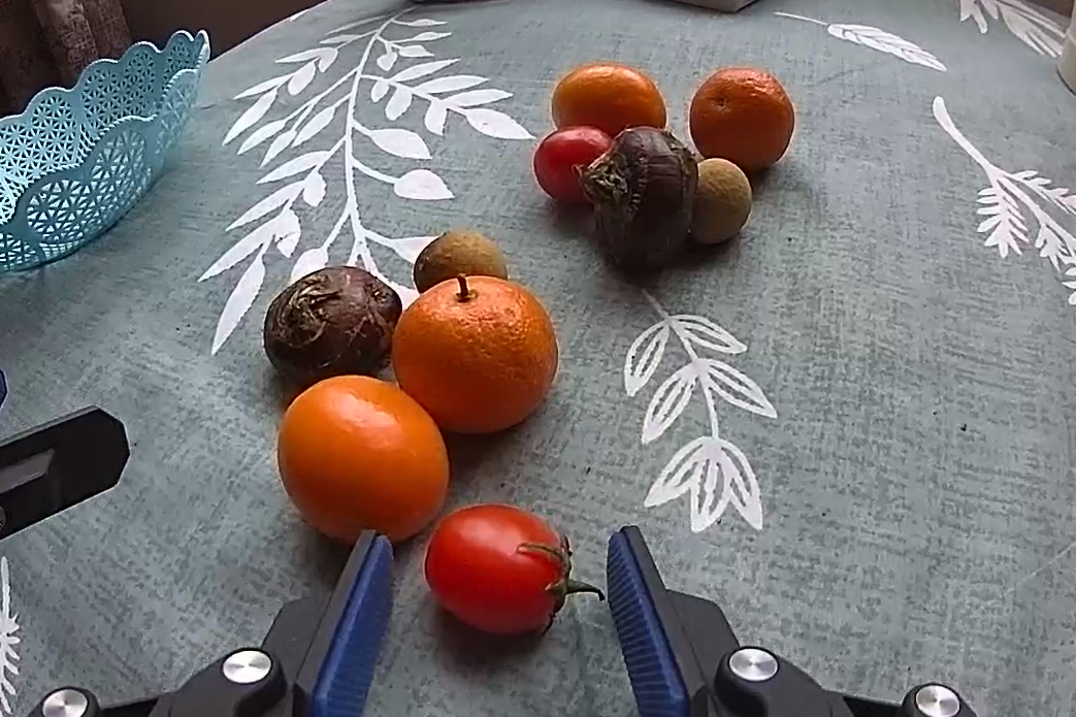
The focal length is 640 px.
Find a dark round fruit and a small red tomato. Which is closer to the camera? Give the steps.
Dark round fruit: pixel (330, 324), depth ≈ 16.8 cm
Small red tomato: pixel (497, 569), depth ≈ 11.3 cm
Depths: 11.3 < 16.8
Closer: small red tomato
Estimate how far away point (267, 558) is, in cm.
14.3
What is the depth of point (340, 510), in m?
0.13
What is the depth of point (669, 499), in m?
0.14
